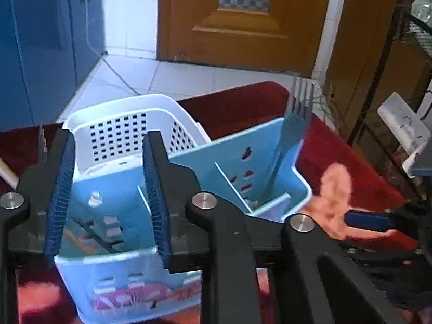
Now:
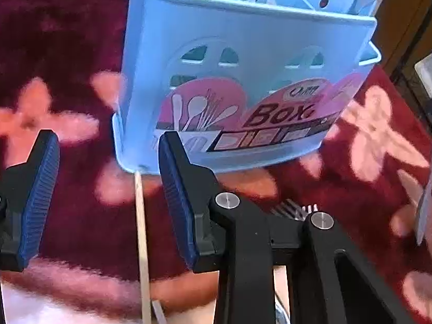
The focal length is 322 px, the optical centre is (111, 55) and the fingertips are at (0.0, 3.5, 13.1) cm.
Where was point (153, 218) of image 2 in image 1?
out of view
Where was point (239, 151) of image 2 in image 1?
[181, 300]
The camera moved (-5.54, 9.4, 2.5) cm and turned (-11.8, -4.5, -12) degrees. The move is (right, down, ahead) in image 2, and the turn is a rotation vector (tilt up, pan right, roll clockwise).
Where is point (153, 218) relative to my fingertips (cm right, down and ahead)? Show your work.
In image 1: out of view, so can't triangulate
Estimated depth ≈ 18.7 cm
Right of the camera ≈ 2.7 cm
Down from the camera ≈ 10.5 cm
From the fingertips = (right, down, depth) - fingertips = (2.7, 10.5, 18.7) - (0.0, 3.5, 13.1) = (2.7, 7.0, 5.6) cm
Between the fingers? no
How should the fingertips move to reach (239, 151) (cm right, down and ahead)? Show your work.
In image 1: (181, 300)
Lens distortion: too large to triangulate
Estimated depth ≈ 20.7 cm
Right of the camera ≈ 9.0 cm
Down from the camera ≈ 6.8 cm
From the fingertips = (right, down, depth) - fingertips = (9.0, 6.8, 20.7) - (0.0, 3.5, 13.1) = (9.0, 3.3, 7.6) cm
Between the fingers? no
